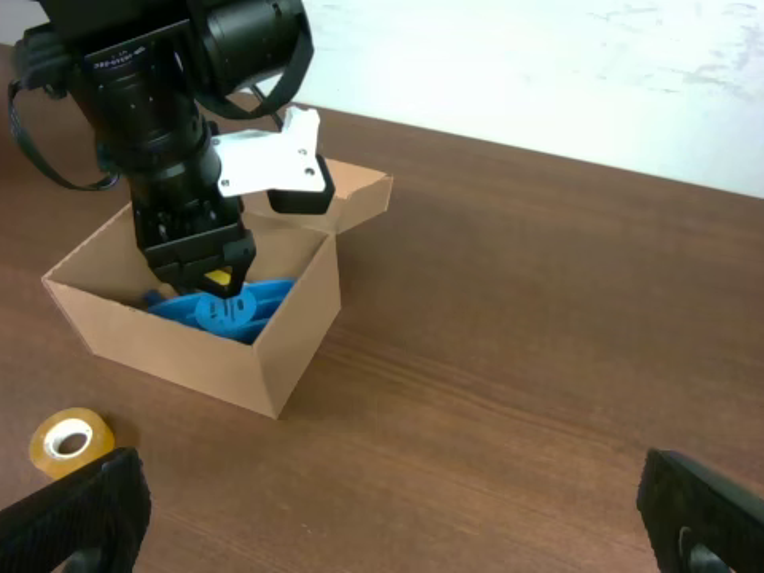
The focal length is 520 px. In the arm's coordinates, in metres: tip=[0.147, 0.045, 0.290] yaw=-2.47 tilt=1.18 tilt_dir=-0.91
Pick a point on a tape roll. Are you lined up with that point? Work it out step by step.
Tape roll: pixel (72, 440)
Spot straight below the gripper: below the picture
Error right in the picture ≈ -0.258 m
Error up in the picture ≈ 0.151 m
Picture right, in the arm's axes = (cos(yaw), sin(yaw)) = (cos(-2.47), sin(-2.47)) = (-0.783, -0.622)
Picture up, in the arm's axes = (-sin(yaw), cos(yaw)) = (0.622, -0.783)
Move = error right * picture right + error up * picture up = -0.258 * (-0.783, -0.622) + 0.151 * (0.622, -0.783) = (0.296, 0.042) m
New position = tip + move = (0.147, 0.045) + (0.296, 0.042) = (0.443, 0.087) m
Length of the move = sqrt(0.296^2 + 0.042^2) = 0.299 m
Lined up (within 0.02 m)? 0.299 >= 0.02, so no
